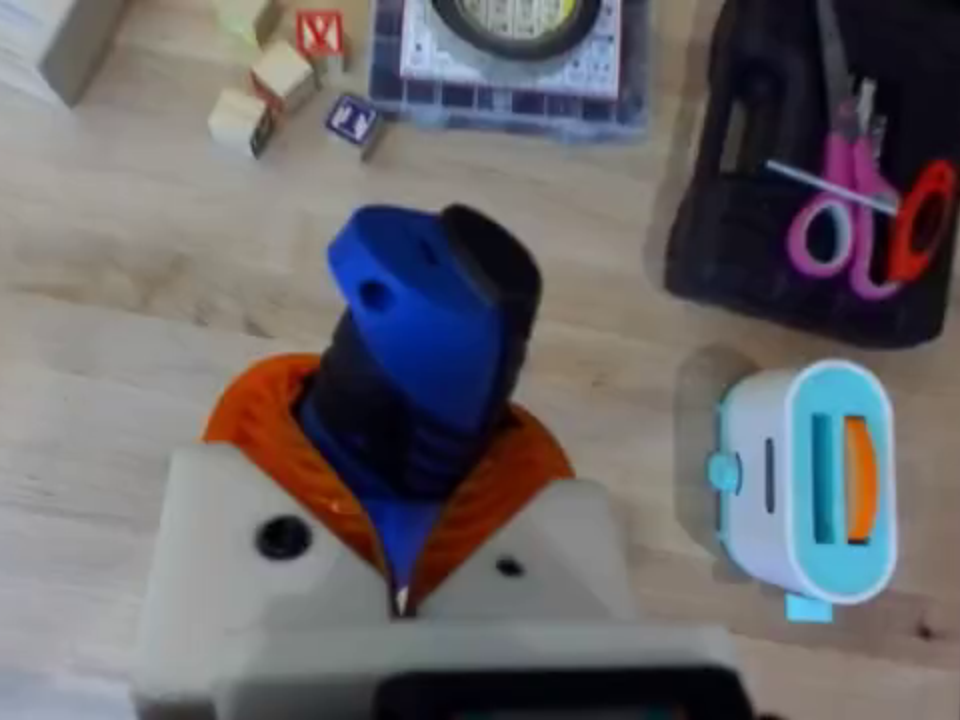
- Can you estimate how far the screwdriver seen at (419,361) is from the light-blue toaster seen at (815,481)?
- Roughly 13.7 inches
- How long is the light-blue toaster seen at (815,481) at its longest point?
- Roughly 5.8 inches
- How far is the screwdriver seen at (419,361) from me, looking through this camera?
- Roughly 6.1 inches
